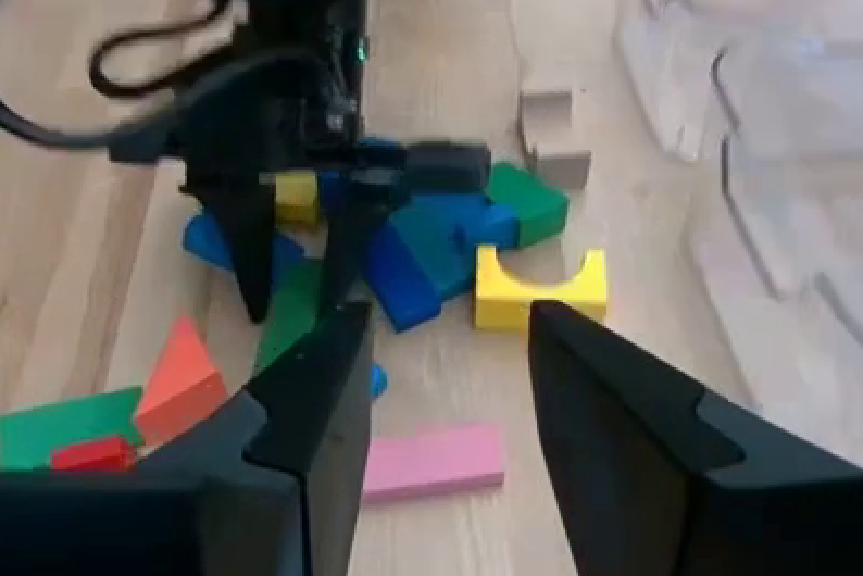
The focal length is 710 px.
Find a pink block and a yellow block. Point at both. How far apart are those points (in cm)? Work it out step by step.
Pink block: at (440, 461), depth ≈ 29.9 cm
Yellow block: at (507, 296), depth ≈ 32.6 cm
Difference across the image ≈ 7.4 cm
Depth difference = 32.6 - 29.9 = 2.7 cm
Distance = sqrt(difference across the image^2 + depth difference^2) = sqrt(7.4^2 + 2.7^2) = 7.9 cm
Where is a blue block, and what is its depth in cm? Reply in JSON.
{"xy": [407, 296], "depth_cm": 35.0}
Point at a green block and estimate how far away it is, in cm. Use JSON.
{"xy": [538, 203], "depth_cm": 36.6}
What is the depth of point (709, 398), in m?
0.07
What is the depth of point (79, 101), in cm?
49.2
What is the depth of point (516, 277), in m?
0.36
